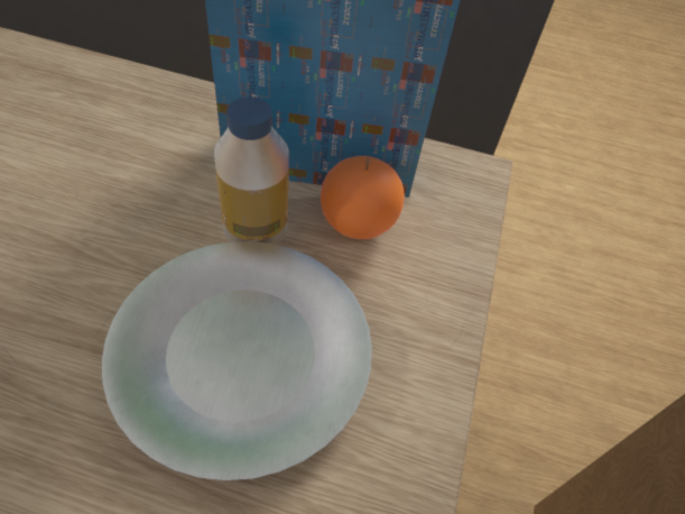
- the spot at pixel (172,136) or the plate at pixel (237,360) in front: plate at pixel (237,360)
- depth to the bottle at pixel (252,174) (cm): 39.9
- the spot at pixel (492,361) camera distance (cm): 146.5
- sensor-to-spot at pixel (456,43) distance (cm): 76.4
- estimated depth of the spot at pixel (580,84) (cm): 225.3
- the spot at pixel (257,159) camera distance (cm): 39.6
